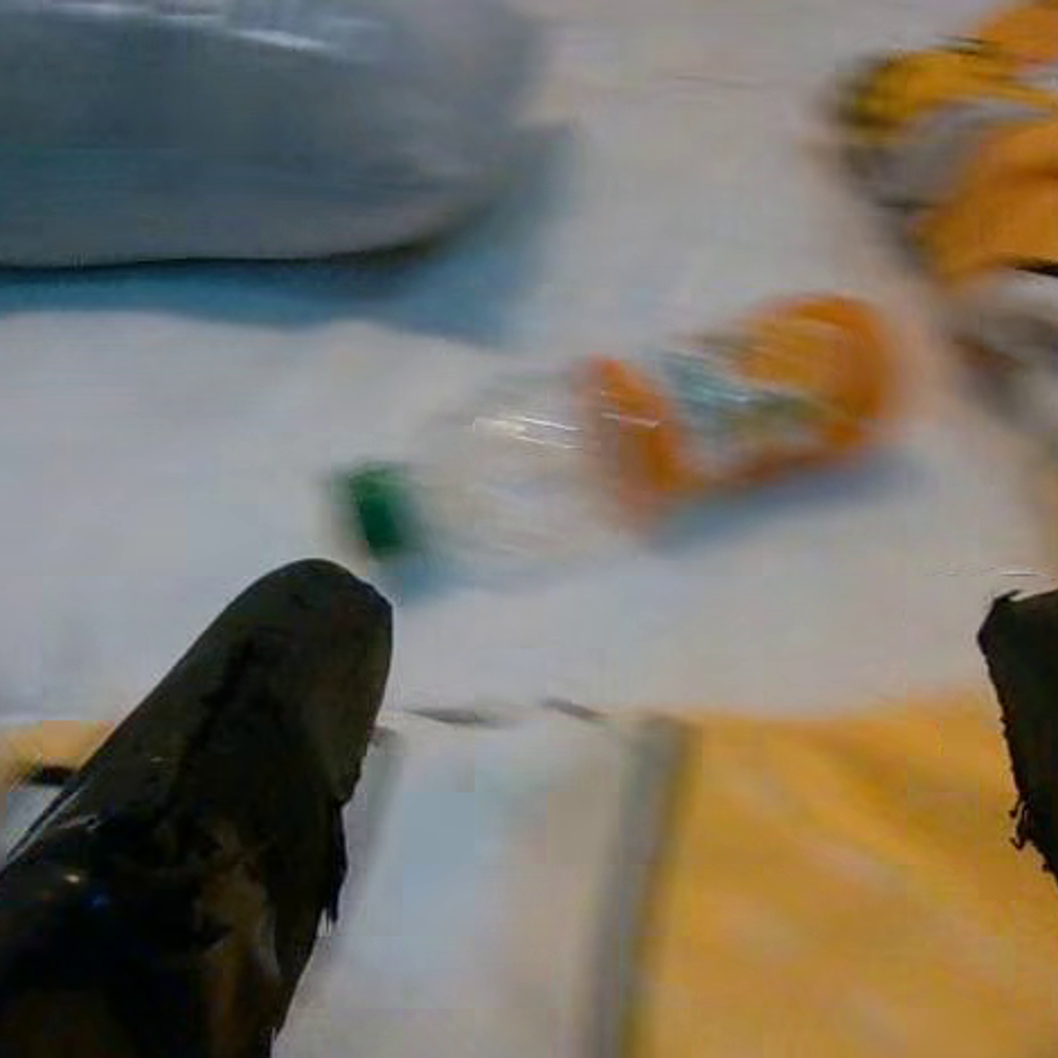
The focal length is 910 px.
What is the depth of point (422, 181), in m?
0.347
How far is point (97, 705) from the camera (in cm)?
27.4
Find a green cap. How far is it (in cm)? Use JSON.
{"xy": [381, 489], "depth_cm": 26.7}
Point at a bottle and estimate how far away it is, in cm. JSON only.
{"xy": [561, 467], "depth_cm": 29.6}
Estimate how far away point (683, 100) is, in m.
0.617
